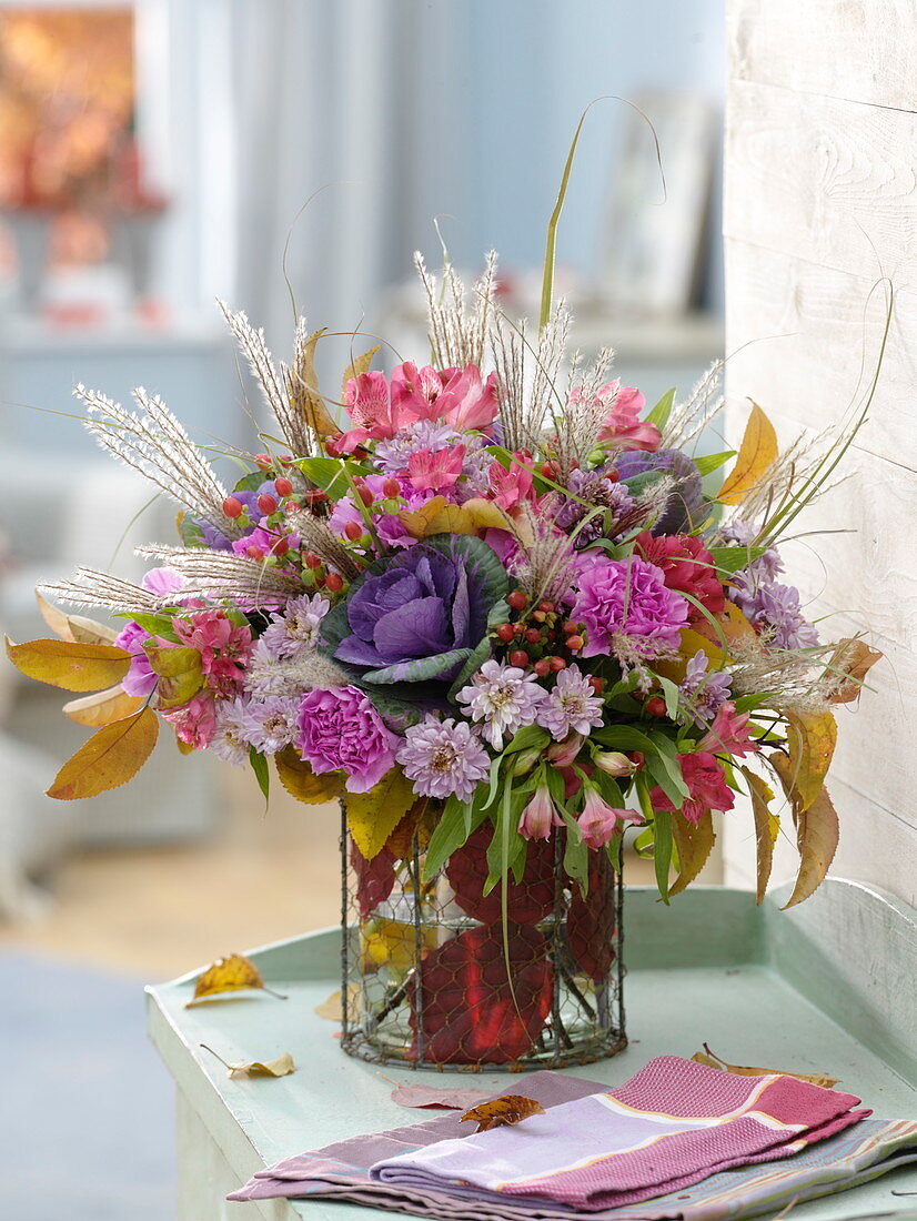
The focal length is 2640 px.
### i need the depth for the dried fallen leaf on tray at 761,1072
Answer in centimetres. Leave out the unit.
144.5

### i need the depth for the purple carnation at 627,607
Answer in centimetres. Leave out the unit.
133.3

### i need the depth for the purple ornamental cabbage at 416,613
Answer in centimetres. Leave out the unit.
134.0

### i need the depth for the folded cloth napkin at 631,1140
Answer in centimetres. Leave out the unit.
131.1

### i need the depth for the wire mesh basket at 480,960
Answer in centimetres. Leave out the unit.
143.7

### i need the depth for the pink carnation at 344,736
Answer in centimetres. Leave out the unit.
134.9

